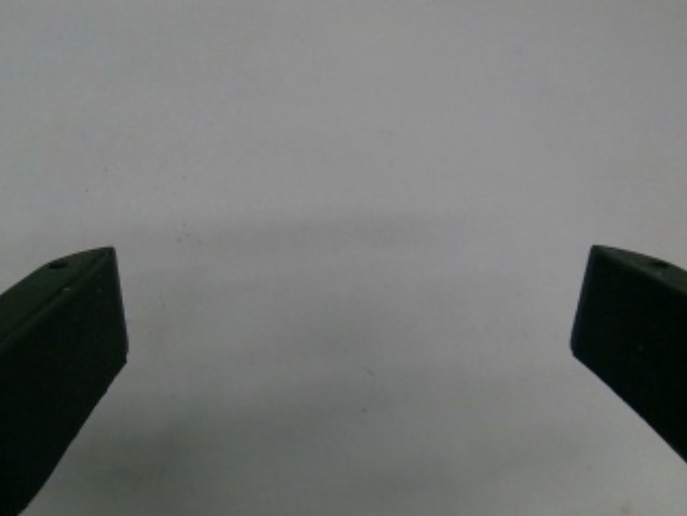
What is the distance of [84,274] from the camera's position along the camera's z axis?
7.5 centimetres

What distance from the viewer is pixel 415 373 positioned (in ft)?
0.439

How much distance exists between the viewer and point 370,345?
0.135 metres

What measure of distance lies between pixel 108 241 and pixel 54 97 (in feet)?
0.198

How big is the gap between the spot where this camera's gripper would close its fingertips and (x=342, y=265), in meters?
0.033

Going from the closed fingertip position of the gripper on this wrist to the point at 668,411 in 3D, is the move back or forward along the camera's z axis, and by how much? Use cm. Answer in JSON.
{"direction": "back", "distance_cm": 3.3}

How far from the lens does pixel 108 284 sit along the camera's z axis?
0.081 metres

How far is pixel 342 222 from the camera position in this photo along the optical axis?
15.3 cm

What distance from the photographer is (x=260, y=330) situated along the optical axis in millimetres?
130

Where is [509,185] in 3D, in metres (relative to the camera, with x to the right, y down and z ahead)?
(0.062, -0.027, 0.177)

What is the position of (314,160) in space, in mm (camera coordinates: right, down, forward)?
(-10, -34, 163)

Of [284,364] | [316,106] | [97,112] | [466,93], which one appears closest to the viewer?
[284,364]

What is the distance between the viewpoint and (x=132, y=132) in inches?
5.96

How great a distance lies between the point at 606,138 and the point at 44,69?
0.727ft

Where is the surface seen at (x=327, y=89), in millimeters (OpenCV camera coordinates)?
(-6, -65, 180)

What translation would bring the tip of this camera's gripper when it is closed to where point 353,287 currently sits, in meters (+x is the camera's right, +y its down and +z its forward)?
(-0.001, 0.007, 0.031)

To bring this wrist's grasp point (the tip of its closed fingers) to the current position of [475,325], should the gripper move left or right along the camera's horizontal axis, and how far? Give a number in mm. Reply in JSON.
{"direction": "right", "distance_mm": 37}

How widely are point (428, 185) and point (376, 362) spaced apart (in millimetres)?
69

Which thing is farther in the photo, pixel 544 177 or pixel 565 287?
pixel 544 177

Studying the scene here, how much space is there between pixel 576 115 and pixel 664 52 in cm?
8.9

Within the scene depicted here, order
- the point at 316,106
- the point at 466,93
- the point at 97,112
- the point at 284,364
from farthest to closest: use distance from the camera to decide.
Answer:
the point at 466,93 > the point at 316,106 > the point at 97,112 > the point at 284,364

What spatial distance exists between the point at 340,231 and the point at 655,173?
14.2cm

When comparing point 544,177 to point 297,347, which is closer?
point 297,347

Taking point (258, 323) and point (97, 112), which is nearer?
point (258, 323)

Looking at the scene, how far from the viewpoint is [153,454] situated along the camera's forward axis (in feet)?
0.358

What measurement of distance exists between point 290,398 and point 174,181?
77 millimetres

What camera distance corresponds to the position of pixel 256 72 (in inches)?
6.96
